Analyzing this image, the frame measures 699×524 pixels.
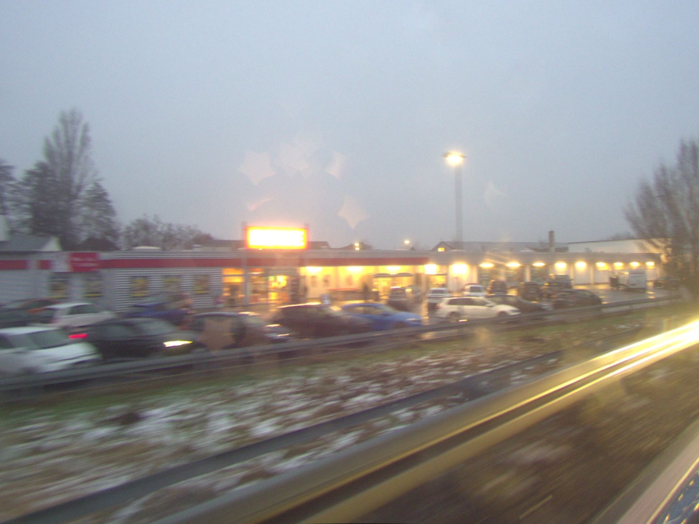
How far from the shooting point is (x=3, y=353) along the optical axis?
12.4 meters

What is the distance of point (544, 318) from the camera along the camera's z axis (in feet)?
80.8

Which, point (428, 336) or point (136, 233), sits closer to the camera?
point (428, 336)

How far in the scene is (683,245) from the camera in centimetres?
1619

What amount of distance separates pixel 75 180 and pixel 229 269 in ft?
189

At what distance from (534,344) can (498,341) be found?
1.56 m

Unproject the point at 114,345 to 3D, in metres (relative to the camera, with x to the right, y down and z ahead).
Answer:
(-7.40, 2.53, 13.92)

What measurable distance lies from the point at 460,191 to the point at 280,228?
21.6 meters

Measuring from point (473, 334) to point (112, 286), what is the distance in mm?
29371

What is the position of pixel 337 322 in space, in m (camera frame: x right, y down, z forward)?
(-0.47, 2.32, 17.55)

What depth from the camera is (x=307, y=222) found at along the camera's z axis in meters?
40.3

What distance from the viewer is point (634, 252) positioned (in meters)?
71.0

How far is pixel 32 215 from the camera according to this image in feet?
212

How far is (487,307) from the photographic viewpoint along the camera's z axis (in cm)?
2337

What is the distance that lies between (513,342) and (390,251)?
2783 cm

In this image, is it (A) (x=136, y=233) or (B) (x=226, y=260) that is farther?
(A) (x=136, y=233)

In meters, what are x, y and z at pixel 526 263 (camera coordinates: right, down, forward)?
(24.60, 0.12, 59.40)

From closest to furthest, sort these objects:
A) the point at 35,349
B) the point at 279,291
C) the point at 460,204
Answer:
the point at 35,349
the point at 460,204
the point at 279,291

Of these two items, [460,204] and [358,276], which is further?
[358,276]

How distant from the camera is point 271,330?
15478 millimetres

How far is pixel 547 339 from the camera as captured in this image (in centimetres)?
1893

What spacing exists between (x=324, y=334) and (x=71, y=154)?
82.4 m

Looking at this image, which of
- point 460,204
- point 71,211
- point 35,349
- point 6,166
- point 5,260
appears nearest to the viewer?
point 35,349
